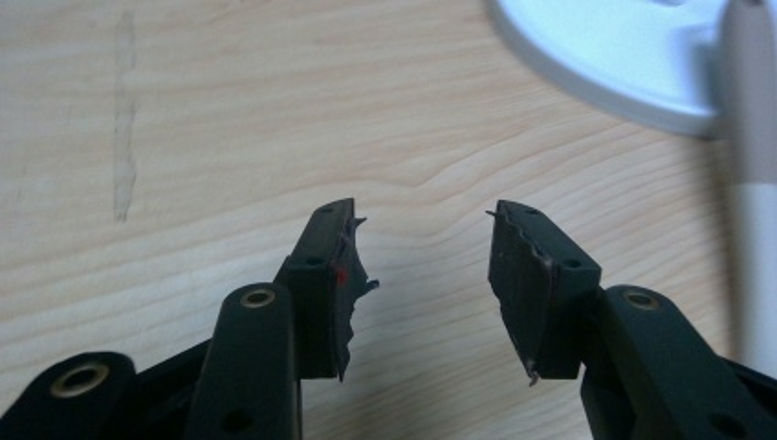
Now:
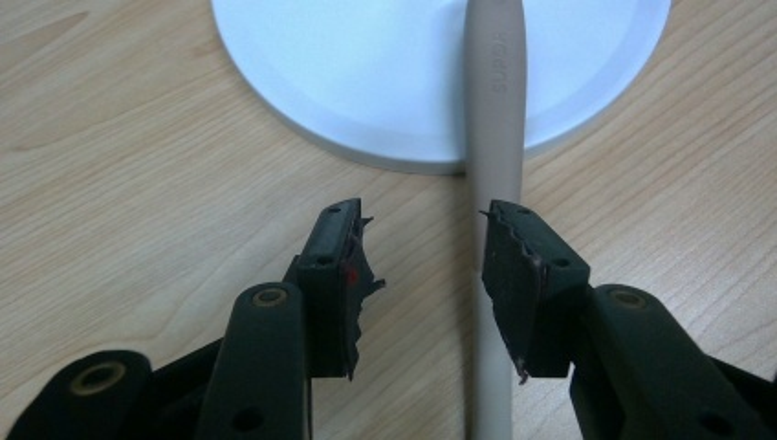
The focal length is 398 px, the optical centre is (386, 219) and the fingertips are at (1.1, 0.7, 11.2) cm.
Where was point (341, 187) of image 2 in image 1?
[585, 124]
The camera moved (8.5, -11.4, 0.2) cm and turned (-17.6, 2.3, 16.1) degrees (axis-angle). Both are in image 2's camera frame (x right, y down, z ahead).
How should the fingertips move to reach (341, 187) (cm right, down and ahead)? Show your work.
Match in image 1: (585, 124)
Lens distortion: small
With the camera's turn undone = (585, 124) rotated by (17.6, -2.3, -16.1) degrees = (538, -76)
Disparity in y = -76 − 187 = -263 px
Pixels from centre = -76 − 219 = -295 px
Depth = (focal length × move down − pixels from centre × move ahead) ÷ disparity = (398 × (-11.4) − (-295) × 0.2) ÷ (-263) = (-4537.2 − (-59)) ÷ (-263) = -4478.2 ÷ (-263) = 17.0 cm
Right of the camera = (x − centre x) × depth ÷ focal length = (341 − 386) × 17.0 ÷ 398 = -1.9 cm
Down from the camera = (y − centre y) × depth ÷ focal length = (187 − 219) × 17.0 ÷ 398 = -1.4 cm
Offset = (right, down, depth) − fingertips = (-1.9, -1.4, 17.0) − (1.1, 0.7, 11.2) = (-3.0, -2.1, 5.8) cm
Is that point where the fingertips would close? no
